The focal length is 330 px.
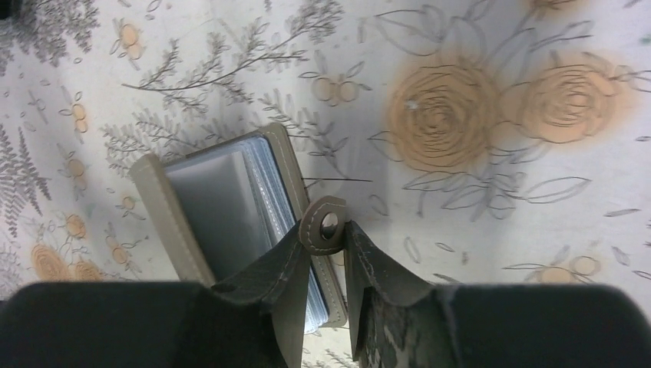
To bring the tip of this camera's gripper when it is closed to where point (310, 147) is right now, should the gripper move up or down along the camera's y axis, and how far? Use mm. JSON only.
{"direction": "up", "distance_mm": 36}

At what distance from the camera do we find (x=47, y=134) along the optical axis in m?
0.203

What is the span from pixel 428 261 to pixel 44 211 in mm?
254

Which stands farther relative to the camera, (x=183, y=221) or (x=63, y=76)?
(x=63, y=76)

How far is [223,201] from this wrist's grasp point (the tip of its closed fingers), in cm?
4.8

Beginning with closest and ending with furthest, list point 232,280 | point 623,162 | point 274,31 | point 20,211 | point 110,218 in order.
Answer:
1. point 232,280
2. point 623,162
3. point 274,31
4. point 110,218
5. point 20,211

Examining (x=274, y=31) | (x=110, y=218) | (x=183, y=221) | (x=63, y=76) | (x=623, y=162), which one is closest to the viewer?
(x=623, y=162)

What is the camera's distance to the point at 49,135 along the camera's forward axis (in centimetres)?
20.3

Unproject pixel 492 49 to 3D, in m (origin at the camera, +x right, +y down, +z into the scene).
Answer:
(0.057, -0.048, 0.114)

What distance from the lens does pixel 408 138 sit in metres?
0.132

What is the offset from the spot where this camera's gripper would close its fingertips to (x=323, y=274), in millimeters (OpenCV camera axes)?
(-2, 23, 10)

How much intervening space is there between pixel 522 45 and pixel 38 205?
0.297 meters

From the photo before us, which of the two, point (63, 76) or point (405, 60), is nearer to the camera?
point (405, 60)

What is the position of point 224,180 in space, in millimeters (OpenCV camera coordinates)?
(-46, -3, 146)

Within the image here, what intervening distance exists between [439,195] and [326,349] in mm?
104

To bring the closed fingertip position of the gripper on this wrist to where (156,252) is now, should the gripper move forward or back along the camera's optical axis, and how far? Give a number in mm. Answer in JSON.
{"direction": "forward", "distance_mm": 51}

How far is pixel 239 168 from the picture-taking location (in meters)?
0.142

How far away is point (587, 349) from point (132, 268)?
0.787 feet

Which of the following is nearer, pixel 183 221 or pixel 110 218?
pixel 183 221

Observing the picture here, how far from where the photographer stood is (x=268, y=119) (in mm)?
150

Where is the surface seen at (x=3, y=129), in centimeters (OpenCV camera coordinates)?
(-21.3, -3.8, 21.6)

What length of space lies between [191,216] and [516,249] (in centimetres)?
14.4

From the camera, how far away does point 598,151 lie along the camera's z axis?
112 millimetres

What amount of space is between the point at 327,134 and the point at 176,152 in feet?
0.277

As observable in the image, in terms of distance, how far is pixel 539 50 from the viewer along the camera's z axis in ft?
0.360

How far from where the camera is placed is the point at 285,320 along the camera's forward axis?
0.242ft

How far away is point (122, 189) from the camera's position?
195mm
